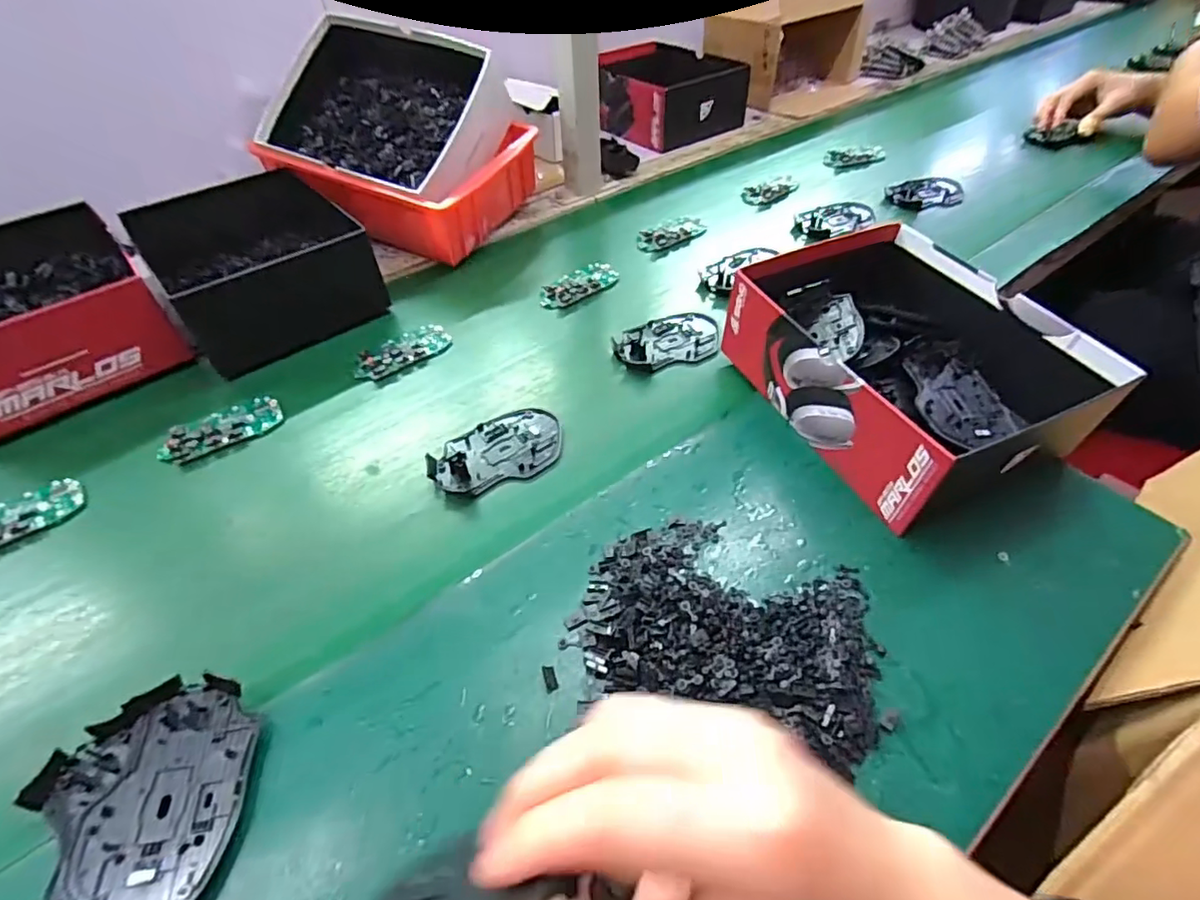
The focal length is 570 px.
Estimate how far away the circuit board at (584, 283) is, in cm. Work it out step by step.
Endpoints: (541, 305), (616, 271)
Real size ~ 9.4 cm
Apparent size = sqrt((616 - 541)**2 + (305 - 271)**2) = 82 px
Distance = focal length * real size / apparent size = 570 * 9.4 / 82 = 65.3 cm
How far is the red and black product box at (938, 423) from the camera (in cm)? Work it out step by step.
Endpoints: (721, 344), (1142, 378)
Real size ~ 36.1 cm
Apparent size = sqrt((1142 - 721)**2 + (378 - 344)**2) = 422 px
Distance = focal length * real size / apparent size = 570 * 36.1 / 422 = 48.8 cm
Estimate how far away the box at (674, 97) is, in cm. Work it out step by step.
Endpoints: (600, 97), (747, 97)
Real size ~ 24.4 cm
Apparent size = 747 - 600 = 147 px
Distance = focal length * real size / apparent size = 570 * 24.4 / 147 = 94.6 cm
